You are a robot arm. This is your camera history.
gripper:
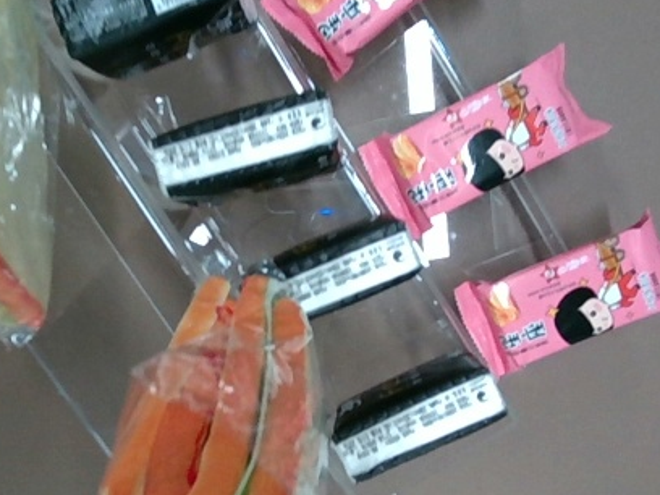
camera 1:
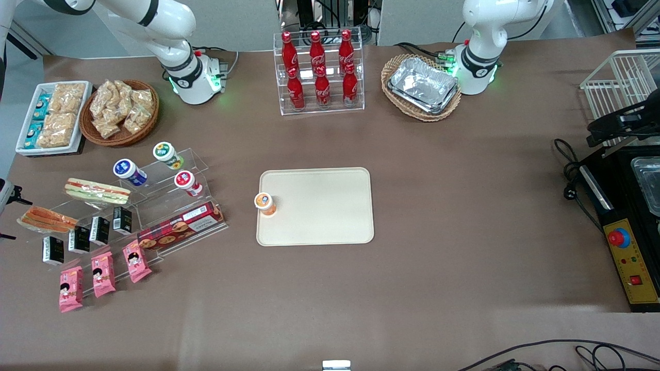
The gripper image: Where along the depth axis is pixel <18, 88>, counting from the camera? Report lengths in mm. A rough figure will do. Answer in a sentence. The estimated depth of pixel <18, 88> from the camera is 209 mm.
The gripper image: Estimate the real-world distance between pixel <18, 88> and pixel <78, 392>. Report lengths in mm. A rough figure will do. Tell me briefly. Pixel <18, 88> and pixel <78, 392> sit about 248 mm from each other.
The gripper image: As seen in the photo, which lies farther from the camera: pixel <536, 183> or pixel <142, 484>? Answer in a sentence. Looking at pixel <536, 183> and pixel <142, 484>, the one further back is pixel <536, 183>.
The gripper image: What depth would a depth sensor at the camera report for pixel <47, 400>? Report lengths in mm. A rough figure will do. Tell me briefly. Measured from the camera, pixel <47, 400> is 398 mm away.
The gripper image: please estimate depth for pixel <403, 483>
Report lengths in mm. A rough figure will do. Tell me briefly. The distance between the lens and pixel <403, 483> is 406 mm.
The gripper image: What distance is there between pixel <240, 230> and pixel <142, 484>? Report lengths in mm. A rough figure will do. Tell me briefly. Pixel <240, 230> and pixel <142, 484> sit about 231 mm from each other.
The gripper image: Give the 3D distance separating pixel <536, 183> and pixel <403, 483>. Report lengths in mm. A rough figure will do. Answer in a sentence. In the real scene, pixel <536, 183> and pixel <403, 483> are separated by 213 mm, point to point.
